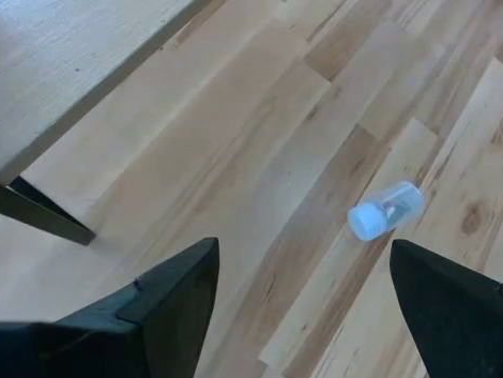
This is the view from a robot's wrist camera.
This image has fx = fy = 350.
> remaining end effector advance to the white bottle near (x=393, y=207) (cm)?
roughly 18.4 cm
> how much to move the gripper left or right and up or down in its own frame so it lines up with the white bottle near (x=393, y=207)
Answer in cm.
8.7 cm right and 5.7 cm down
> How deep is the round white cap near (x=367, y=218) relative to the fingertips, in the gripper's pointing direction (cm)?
roughly 17.5 cm
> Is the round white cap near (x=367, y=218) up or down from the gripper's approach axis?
down
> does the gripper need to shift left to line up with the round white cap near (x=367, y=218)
no
